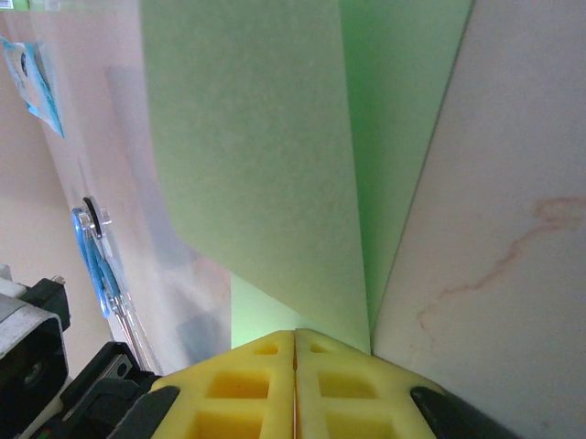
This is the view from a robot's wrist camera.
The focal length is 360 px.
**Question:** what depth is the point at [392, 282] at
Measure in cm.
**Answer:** Roughly 6.5 centimetres.

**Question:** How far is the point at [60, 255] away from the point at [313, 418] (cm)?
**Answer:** Roughly 70.3 centimetres.

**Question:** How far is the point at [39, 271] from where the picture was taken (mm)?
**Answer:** Roughly 611 millimetres.

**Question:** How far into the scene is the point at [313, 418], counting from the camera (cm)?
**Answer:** Roughly 5.5 centimetres.

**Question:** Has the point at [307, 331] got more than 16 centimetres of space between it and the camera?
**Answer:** No.

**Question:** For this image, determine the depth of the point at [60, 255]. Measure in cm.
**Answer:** Roughly 62.7 centimetres.

